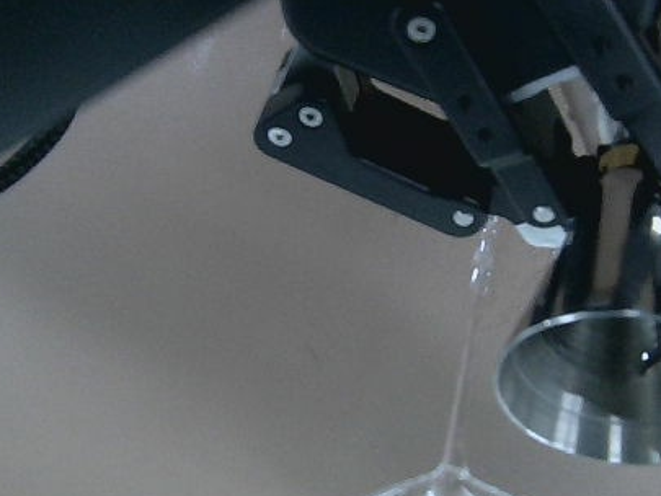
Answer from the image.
- Find out if the point at x=147, y=359 is farther than 1 m from the camera
(Y/N)
= N
- How far would I have to move to get from the point at x=403, y=12 to the point at x=403, y=359 in a straight line, in m? Digits only.
= 0.339
- From the camera's point of view, which is nearer: the point at x=403, y=12 or the point at x=403, y=359?
= point at x=403, y=12
